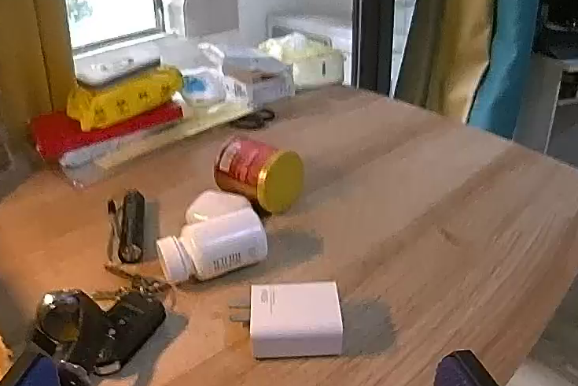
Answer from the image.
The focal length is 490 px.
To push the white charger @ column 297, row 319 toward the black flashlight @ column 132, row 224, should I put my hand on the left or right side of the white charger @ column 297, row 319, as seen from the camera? Right
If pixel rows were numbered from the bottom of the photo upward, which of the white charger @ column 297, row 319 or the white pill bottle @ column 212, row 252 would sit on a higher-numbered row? The white pill bottle
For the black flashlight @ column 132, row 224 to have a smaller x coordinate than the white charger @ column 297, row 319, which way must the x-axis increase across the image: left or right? Right
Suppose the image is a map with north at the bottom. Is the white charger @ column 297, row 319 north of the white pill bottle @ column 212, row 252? Yes
